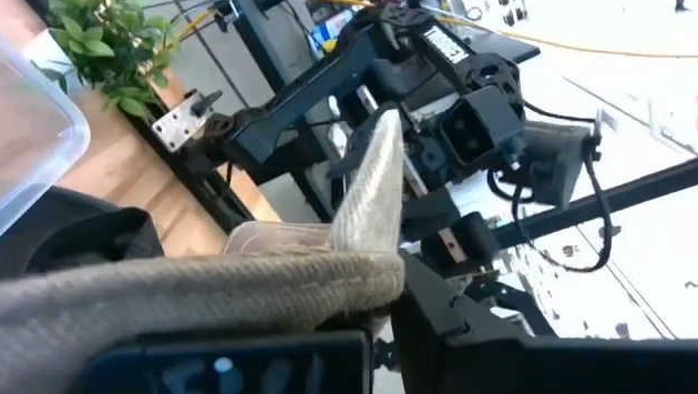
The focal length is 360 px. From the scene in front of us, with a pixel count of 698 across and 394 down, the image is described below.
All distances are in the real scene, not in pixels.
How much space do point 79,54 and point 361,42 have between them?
1.166 feet

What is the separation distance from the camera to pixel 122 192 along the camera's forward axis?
0.502 meters

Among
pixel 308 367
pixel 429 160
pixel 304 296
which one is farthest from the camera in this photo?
pixel 429 160

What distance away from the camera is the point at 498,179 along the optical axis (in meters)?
0.337

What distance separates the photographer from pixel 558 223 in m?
0.543

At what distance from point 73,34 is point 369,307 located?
524mm

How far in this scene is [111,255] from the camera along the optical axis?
418 mm

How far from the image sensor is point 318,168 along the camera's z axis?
38.81 inches

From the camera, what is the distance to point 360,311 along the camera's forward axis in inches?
2.71

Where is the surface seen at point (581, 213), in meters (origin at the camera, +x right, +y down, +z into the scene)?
(0.346, 0.025, 0.528)

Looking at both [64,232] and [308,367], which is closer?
[308,367]

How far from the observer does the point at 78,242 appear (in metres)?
0.390

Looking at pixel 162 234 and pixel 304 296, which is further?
pixel 162 234

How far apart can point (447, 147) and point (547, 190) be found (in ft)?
0.392

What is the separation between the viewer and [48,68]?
16.89 inches

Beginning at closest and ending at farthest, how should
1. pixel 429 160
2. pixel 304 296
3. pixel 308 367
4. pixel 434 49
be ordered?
pixel 308 367 → pixel 304 296 → pixel 429 160 → pixel 434 49

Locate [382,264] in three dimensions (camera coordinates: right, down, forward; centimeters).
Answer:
(0.7, 1.4, 7.4)

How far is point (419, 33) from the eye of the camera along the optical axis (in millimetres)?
469

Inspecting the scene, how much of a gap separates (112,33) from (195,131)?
0.181 meters

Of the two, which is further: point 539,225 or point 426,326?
point 539,225

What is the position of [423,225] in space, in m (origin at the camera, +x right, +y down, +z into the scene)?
(0.063, 0.024, 0.302)

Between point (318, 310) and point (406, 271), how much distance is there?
0.099ft

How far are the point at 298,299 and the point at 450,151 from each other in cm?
27.0
